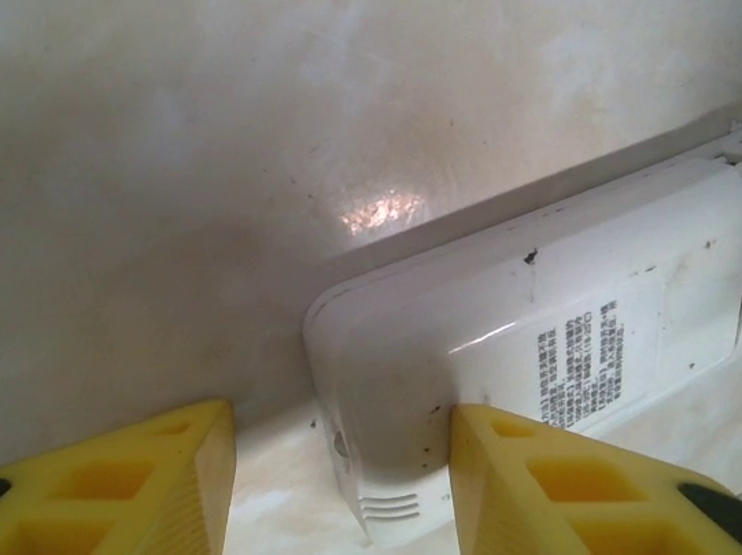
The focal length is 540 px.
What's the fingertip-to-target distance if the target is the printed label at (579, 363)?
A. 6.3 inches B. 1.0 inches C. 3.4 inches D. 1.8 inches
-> D
